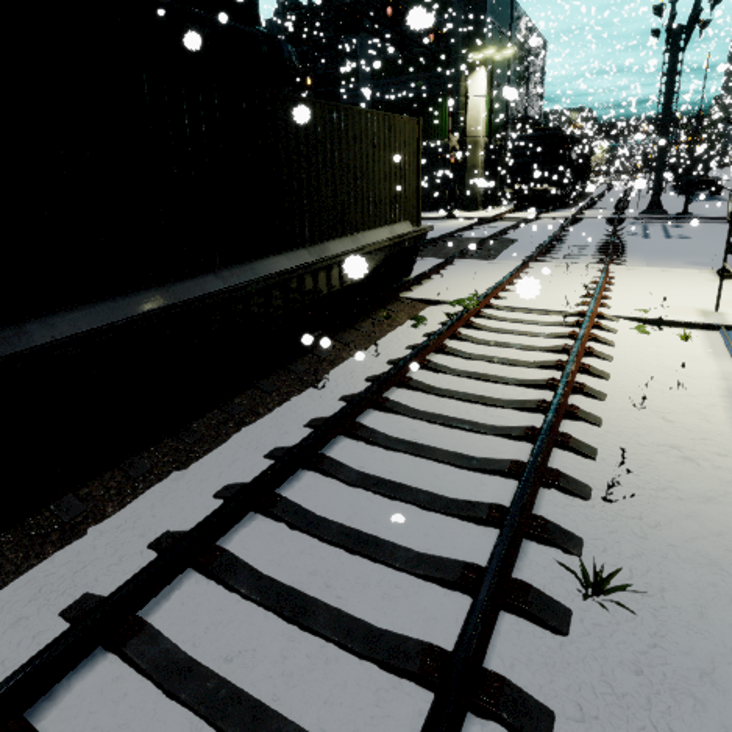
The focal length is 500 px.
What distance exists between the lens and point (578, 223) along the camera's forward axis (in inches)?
1013

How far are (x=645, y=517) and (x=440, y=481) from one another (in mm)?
1719

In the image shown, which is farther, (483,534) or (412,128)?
(412,128)

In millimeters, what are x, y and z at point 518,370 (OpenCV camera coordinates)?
(2207, 24, 7630)

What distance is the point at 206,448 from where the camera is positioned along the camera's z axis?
5767 mm

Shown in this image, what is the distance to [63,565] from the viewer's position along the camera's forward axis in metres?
4.06

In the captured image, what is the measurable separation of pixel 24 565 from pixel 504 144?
140 ft

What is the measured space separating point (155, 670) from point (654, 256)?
1874 centimetres

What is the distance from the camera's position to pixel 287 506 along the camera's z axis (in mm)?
4505

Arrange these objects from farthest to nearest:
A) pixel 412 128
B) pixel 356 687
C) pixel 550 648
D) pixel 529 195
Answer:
pixel 529 195 > pixel 412 128 > pixel 550 648 > pixel 356 687

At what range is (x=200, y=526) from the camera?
13.0 feet

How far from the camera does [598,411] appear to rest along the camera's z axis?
6.45m

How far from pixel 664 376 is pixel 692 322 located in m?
2.75

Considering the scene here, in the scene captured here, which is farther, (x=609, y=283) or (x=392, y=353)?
(x=609, y=283)

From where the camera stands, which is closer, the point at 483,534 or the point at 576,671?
the point at 576,671

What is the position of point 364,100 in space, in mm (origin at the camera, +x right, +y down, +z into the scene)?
(-186, -19617, 35078)

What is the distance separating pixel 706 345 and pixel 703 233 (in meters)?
16.9

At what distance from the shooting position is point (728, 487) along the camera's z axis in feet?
16.9

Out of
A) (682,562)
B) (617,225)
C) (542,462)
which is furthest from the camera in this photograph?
(617,225)

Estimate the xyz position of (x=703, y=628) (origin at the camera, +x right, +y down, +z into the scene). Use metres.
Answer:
(2.18, 1.69, 3.70)

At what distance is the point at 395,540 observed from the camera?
4.28m

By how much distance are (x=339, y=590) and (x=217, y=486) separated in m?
1.75

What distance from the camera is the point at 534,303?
36.1 feet
